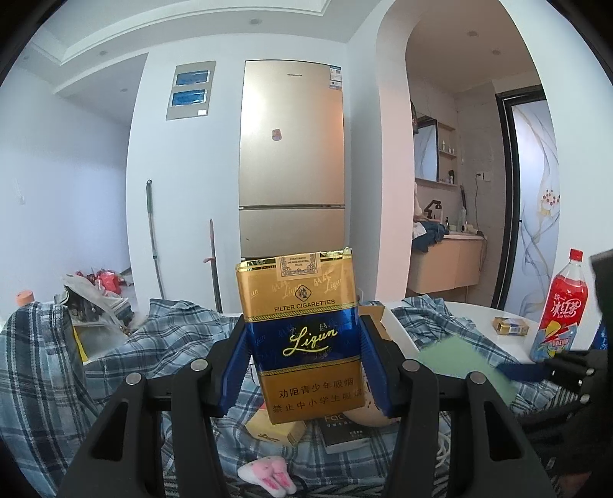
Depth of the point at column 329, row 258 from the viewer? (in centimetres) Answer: Approximately 11.0 cm.
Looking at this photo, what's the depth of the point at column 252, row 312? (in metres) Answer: Approximately 0.103 m.
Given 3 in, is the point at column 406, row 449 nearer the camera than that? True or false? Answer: True.
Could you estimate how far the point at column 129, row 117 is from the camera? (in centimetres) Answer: Approximately 223.5 cm.
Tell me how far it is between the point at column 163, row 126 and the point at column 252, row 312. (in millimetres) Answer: Approximately 1843 mm.
